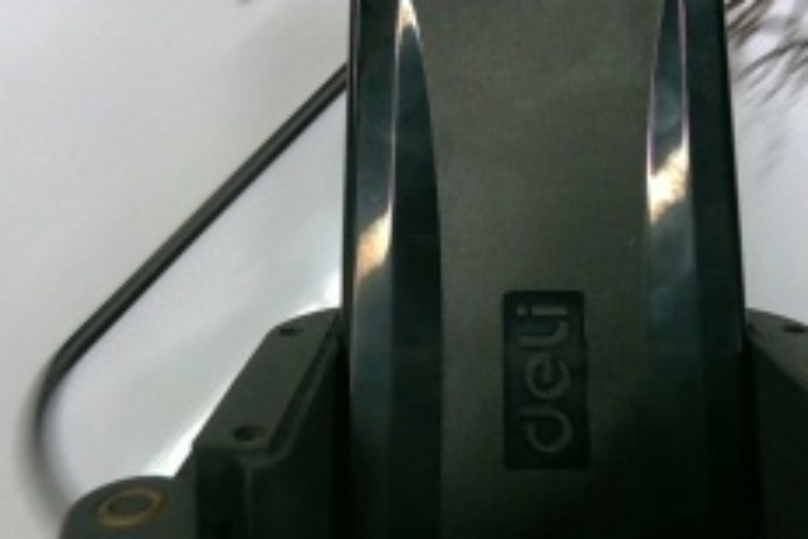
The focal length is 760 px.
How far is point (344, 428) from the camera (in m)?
0.08
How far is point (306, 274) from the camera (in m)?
0.13
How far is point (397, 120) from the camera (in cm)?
8.8
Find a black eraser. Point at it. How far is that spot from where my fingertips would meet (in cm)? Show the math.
Where the fingertips would meet: pixel (537, 362), depth ≈ 11.4 cm
Black eraser: pixel (540, 330), depth ≈ 8.4 cm
Ahead = object depth - fingertip depth = 8.4 - 11.4 = -3.0 cm
Right of the fingertips ≈ -0.2 cm
Down from the fingertips ≈ -0.5 cm
Total distance = sqrt(ahead^2 + right^2 + down^2) = sqrt((-3.0)^2 + (-0.2)^2 + (-0.5)^2) = 3.0 cm
